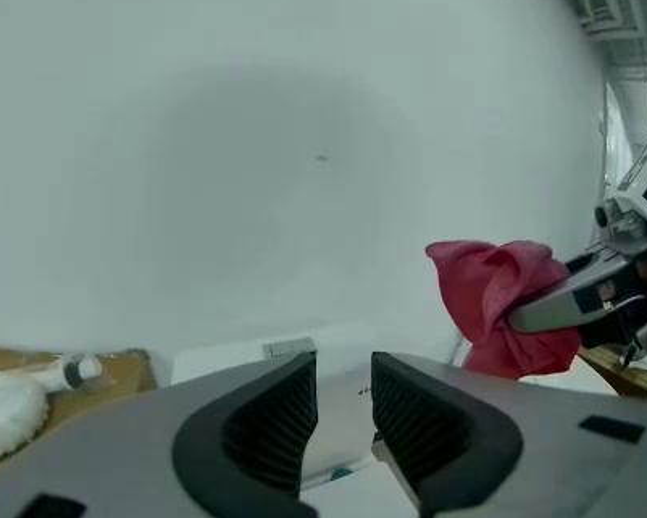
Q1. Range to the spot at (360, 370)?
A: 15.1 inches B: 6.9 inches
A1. A

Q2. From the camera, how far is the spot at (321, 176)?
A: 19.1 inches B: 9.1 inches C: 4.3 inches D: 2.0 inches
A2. A

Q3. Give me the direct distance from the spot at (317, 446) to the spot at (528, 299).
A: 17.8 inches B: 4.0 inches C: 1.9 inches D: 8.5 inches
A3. A

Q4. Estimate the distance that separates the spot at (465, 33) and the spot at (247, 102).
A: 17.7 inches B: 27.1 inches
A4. B

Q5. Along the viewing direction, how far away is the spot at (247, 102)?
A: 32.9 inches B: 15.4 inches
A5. B

